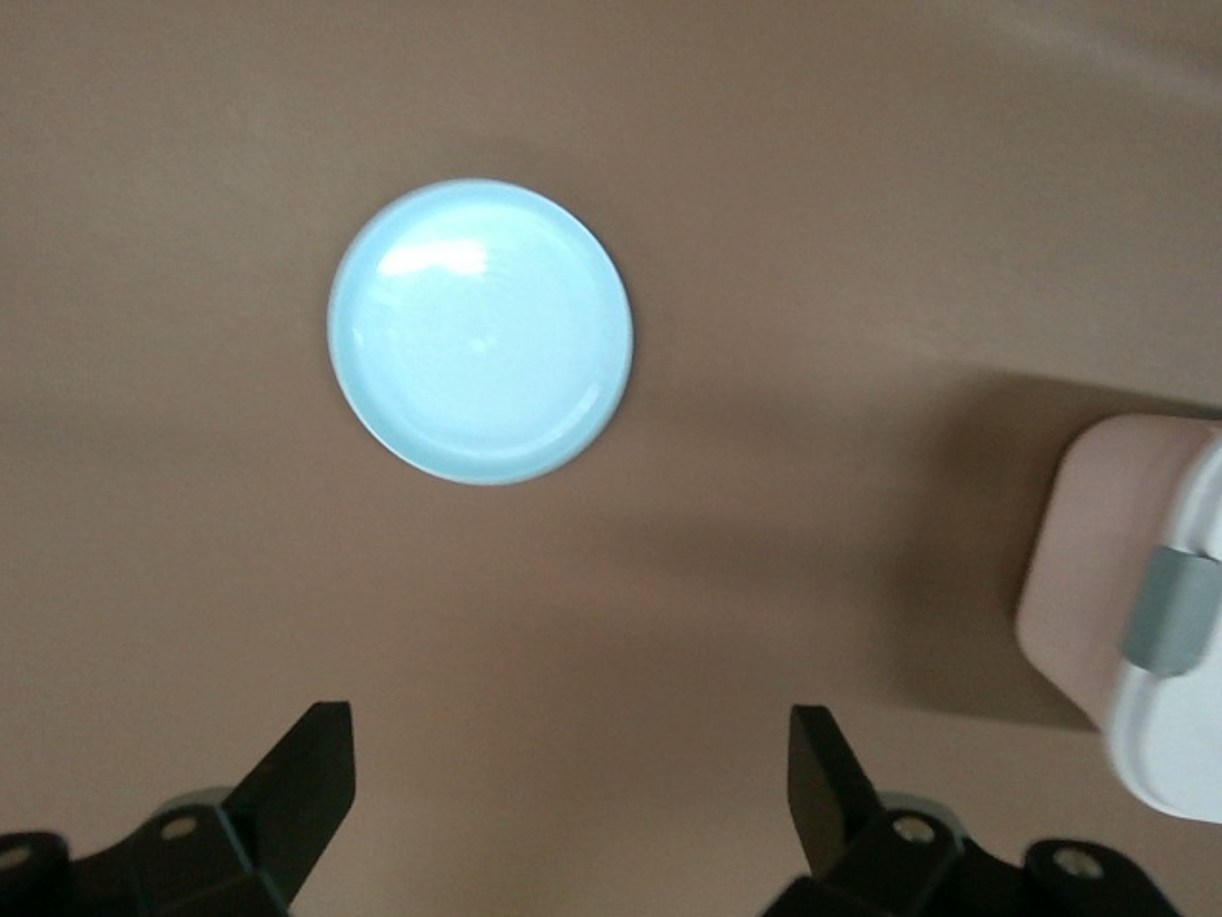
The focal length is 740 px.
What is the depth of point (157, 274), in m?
0.457
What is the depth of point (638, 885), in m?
0.569
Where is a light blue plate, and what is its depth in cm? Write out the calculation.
Pixel: (482, 319)
Opposite edges: (329, 332), (631, 332)
Apparent size = 631 − 329 = 302 px
Actual size ≈ 18.7 cm
Depth = focal length × actual size ÷ apparent size = 740 × 18.7 ÷ 302 = 45.8 cm
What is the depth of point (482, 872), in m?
0.557
